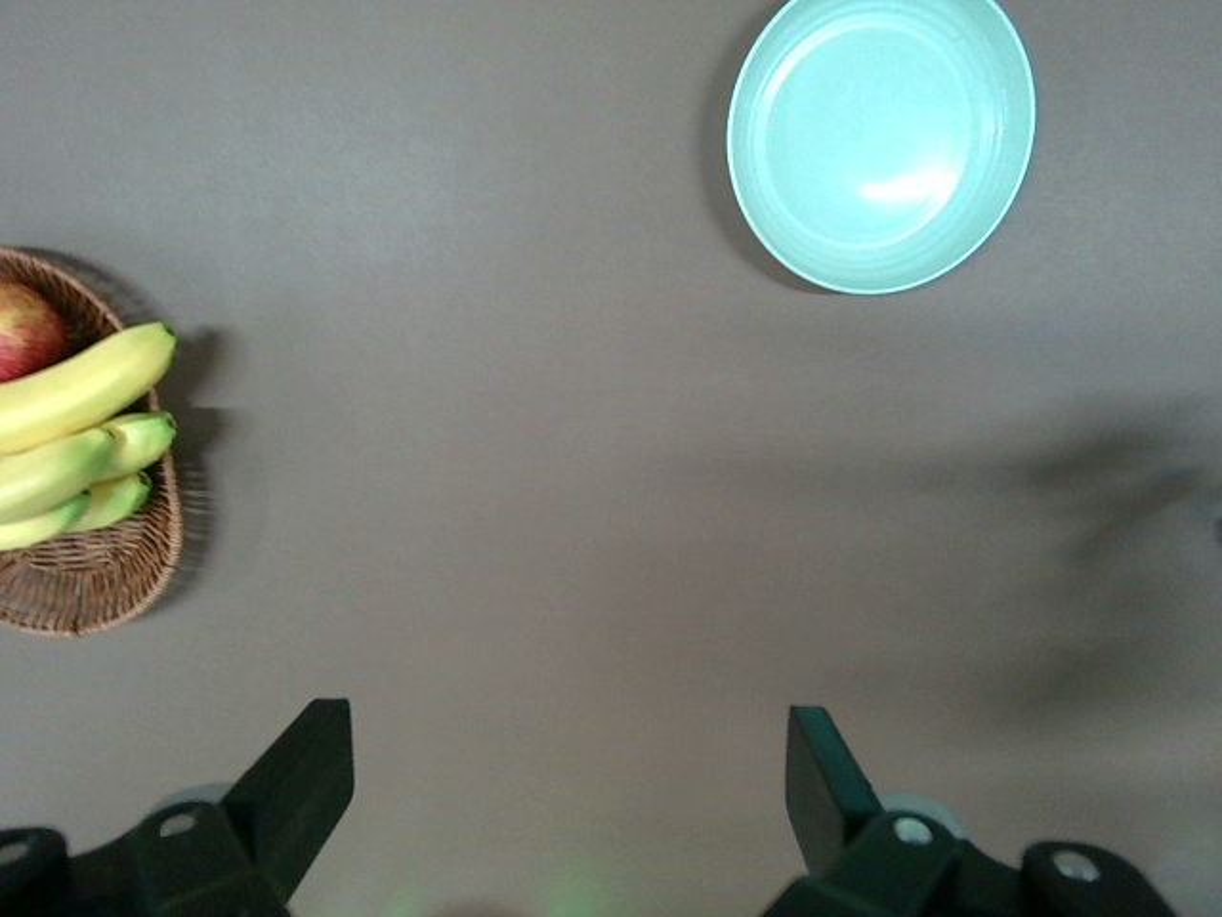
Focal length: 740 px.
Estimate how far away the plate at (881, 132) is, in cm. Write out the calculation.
True span ≈ 19.6 cm
Edges: (728, 147), (1032, 147)
Apparent span = 1032 − 728 = 304 px
Depth = focal length × true span / apparent span = 740 × 19.6 / 304 = 47.7 cm
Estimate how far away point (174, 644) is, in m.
0.583
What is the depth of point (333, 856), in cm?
64.6
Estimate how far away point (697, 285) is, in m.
0.517
